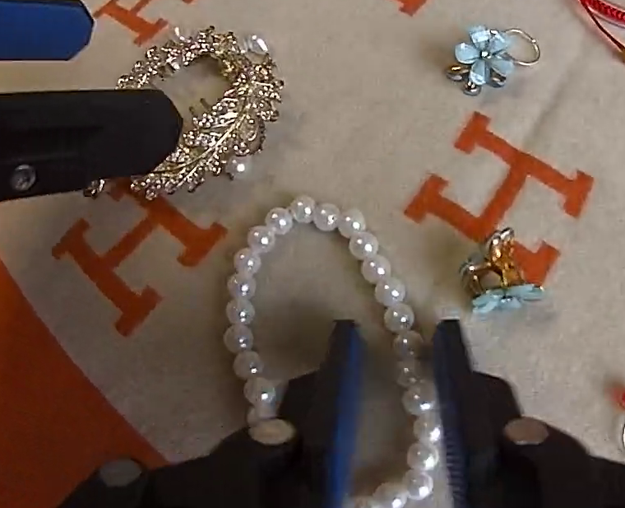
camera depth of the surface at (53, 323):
14.7 cm
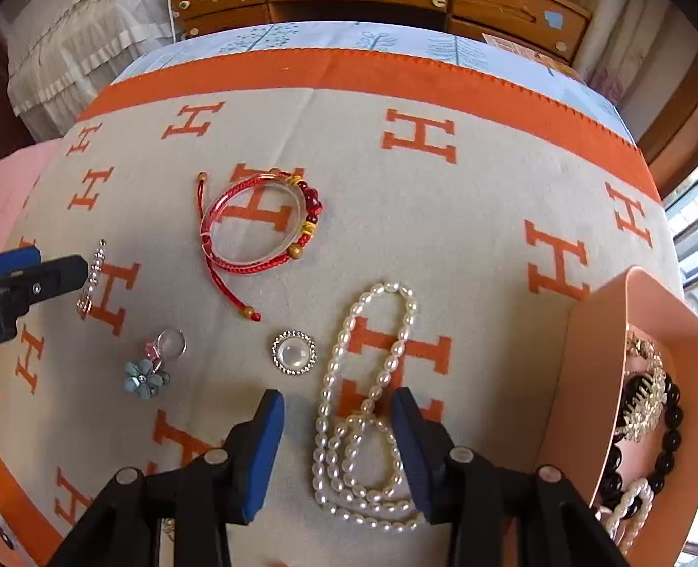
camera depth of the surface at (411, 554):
9.6 cm
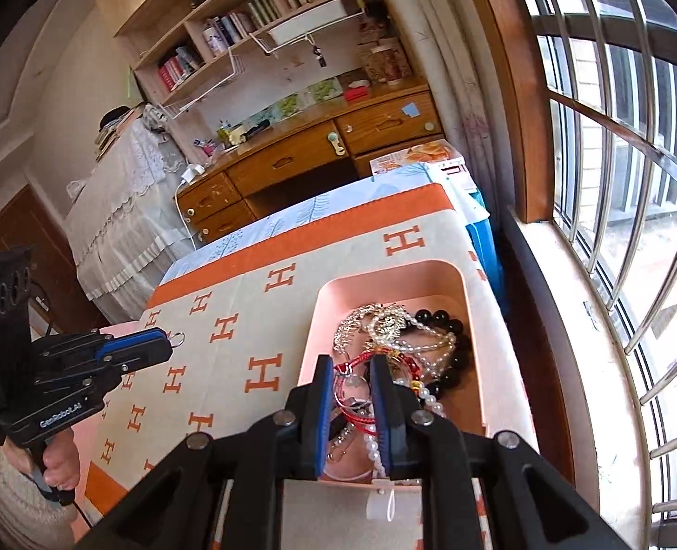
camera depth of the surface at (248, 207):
117.1 cm
